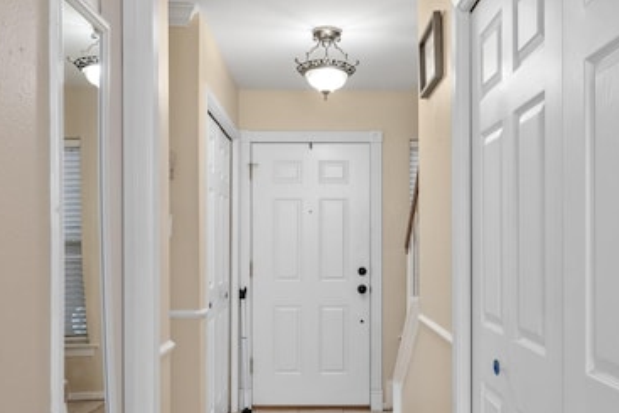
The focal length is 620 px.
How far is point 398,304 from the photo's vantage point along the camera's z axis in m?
4.77

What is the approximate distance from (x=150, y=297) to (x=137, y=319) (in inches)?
3.0

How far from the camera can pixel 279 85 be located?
185 inches

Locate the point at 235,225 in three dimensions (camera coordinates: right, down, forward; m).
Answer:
(-0.56, 0.15, 4.71)

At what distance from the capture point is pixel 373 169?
4.83m

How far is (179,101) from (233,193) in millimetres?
1462

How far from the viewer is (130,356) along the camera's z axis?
1.80 m

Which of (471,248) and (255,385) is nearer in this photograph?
(471,248)

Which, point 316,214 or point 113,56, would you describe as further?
point 316,214

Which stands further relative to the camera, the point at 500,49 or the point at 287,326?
the point at 287,326

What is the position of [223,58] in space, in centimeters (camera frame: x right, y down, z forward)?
(-55, -95, 408)

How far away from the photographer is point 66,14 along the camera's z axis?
150cm

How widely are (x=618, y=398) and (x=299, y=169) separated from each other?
3926mm

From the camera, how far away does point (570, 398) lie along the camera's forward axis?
1236 millimetres

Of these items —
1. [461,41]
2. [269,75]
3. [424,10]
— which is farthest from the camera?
[269,75]

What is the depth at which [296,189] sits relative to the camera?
15.9ft

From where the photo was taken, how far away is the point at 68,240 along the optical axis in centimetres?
148

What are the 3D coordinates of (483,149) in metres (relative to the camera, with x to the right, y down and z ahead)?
(0.55, -0.18, 1.95)

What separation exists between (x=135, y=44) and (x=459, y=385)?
4.91 ft

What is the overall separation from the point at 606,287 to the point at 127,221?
1303 mm

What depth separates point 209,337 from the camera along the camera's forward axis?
149 inches

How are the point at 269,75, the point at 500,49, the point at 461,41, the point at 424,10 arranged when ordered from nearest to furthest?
the point at 500,49, the point at 461,41, the point at 424,10, the point at 269,75

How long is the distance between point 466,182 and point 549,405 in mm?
895
